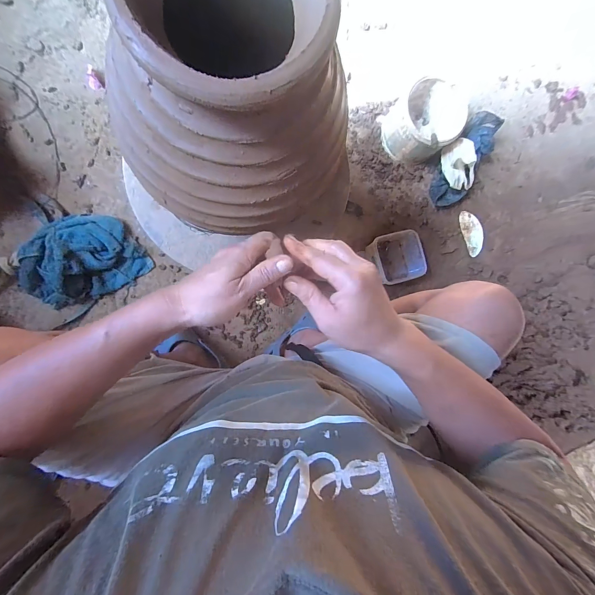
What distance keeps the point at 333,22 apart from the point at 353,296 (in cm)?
22.4

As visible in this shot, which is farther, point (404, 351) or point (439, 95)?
point (439, 95)

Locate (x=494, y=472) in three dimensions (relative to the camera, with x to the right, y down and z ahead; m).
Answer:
(0.190, 0.170, 0.281)

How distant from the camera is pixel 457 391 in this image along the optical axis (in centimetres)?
33.0

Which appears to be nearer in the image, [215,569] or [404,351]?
[215,569]

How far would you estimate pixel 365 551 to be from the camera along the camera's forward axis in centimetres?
17.8

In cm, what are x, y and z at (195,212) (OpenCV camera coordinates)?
(-12.3, -10.1, 35.2)

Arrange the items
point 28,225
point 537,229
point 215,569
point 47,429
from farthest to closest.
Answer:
1. point 537,229
2. point 28,225
3. point 47,429
4. point 215,569

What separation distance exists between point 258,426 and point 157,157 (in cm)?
29.6

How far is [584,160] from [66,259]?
152.0cm

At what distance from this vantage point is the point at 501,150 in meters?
0.92

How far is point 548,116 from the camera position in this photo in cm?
95.1

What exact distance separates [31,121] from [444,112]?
3.499ft

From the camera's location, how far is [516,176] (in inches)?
36.54

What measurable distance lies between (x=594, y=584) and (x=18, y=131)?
3.766 ft

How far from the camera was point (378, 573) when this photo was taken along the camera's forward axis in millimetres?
168

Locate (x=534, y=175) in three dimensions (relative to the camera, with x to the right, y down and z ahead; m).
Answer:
(0.751, -0.385, 0.936)

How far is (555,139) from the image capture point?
947 millimetres

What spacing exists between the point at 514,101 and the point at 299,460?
120.8cm

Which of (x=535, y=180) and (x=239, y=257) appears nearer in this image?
(x=239, y=257)

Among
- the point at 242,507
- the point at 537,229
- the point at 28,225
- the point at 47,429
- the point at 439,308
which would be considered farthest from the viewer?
the point at 537,229

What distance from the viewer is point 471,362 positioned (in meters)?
0.43

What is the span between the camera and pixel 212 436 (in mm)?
272
